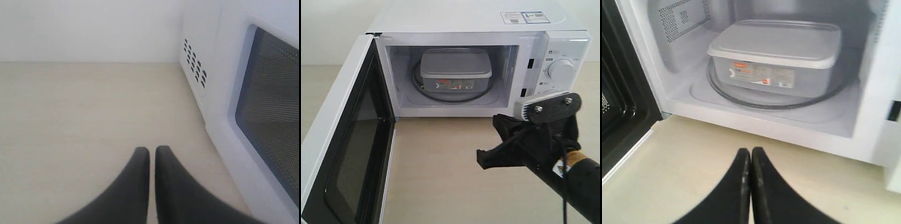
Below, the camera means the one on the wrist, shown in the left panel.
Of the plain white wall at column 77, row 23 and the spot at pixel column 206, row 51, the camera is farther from the plain white wall at column 77, row 23.
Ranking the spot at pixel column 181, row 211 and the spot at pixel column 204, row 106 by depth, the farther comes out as the spot at pixel column 204, row 106.
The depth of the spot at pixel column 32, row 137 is 416 mm.
